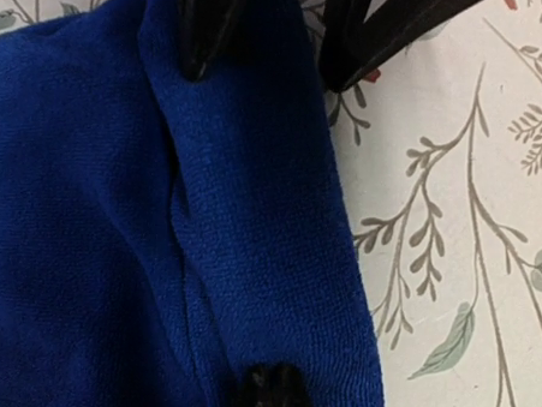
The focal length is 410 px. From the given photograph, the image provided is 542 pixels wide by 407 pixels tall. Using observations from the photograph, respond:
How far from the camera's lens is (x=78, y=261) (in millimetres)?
109

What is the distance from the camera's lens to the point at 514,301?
113 mm

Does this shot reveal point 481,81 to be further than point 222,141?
Yes

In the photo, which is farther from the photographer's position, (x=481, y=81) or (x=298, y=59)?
(x=481, y=81)

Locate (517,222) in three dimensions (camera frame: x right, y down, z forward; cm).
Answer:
(7.9, 0.7, 11.6)

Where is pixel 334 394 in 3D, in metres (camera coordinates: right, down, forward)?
(0.015, 0.045, 0.089)

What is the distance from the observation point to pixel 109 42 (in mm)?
107

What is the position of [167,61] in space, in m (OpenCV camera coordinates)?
(-0.027, -0.036, 0.099)

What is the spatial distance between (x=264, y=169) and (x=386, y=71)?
0.060 m

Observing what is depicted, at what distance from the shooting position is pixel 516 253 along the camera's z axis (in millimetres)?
115

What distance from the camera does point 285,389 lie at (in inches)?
3.20

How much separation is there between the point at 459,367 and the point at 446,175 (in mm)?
60

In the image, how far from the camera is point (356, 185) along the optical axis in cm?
12.0

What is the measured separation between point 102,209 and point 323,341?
0.223ft

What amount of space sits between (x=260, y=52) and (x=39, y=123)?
7.2 centimetres

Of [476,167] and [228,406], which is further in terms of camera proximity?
[476,167]

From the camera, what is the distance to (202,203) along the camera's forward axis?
3.64 inches

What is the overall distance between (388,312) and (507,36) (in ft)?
0.347

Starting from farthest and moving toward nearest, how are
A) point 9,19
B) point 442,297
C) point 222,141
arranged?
point 9,19
point 442,297
point 222,141

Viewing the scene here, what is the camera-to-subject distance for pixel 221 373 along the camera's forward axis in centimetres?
9.4

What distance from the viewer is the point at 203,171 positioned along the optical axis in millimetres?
93

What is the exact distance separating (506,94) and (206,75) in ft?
0.329

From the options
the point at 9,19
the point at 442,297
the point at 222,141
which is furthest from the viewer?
the point at 9,19
